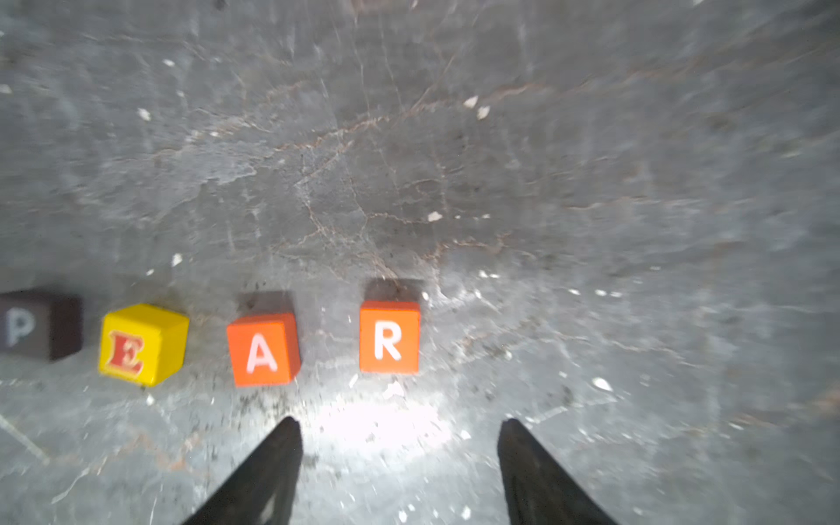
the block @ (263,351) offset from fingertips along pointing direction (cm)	4.7
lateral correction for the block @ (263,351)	left
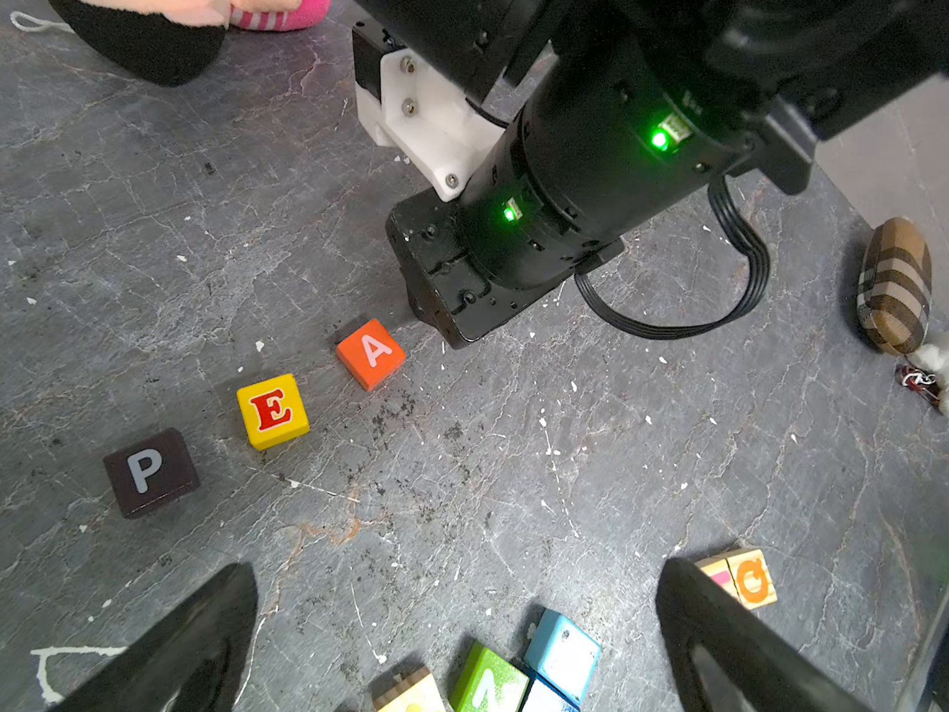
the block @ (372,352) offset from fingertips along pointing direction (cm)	15.8
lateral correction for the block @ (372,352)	left
